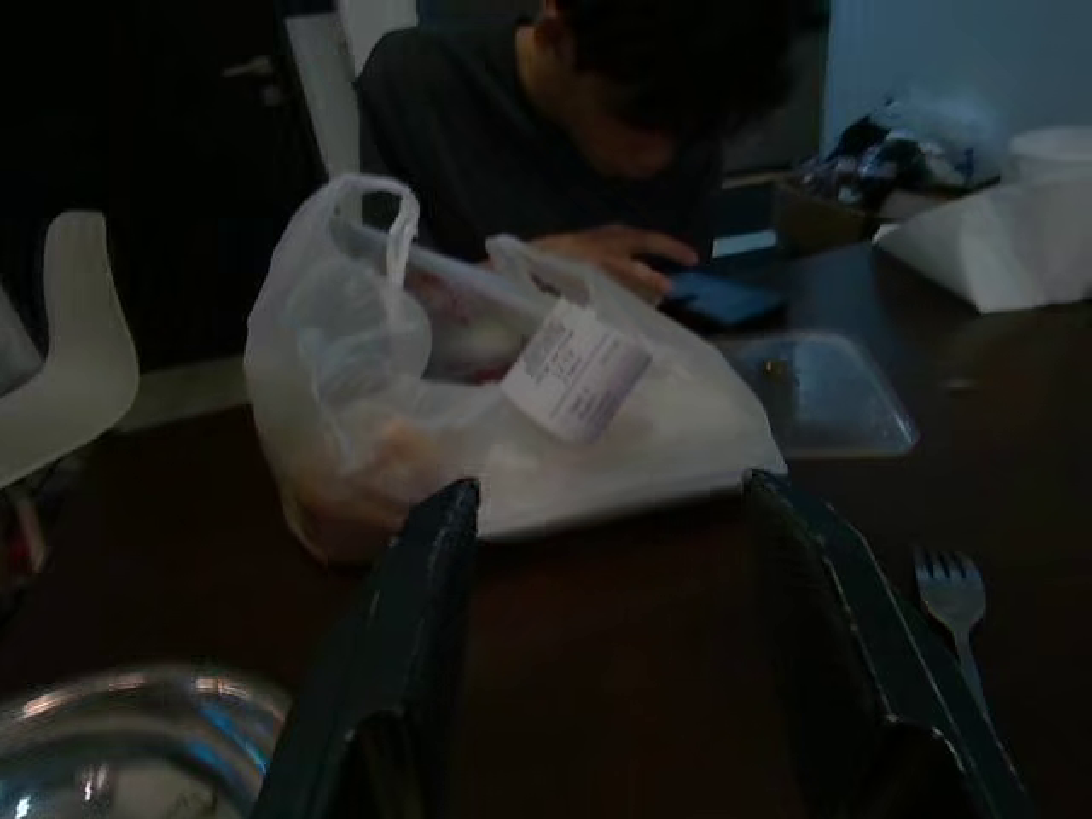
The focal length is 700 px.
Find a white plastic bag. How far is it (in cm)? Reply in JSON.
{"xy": [362, 434], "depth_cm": 32.3}
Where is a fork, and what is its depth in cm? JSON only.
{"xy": [949, 579], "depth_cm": 29.8}
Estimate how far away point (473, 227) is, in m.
0.742
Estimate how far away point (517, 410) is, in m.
0.325
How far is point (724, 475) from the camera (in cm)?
34.7
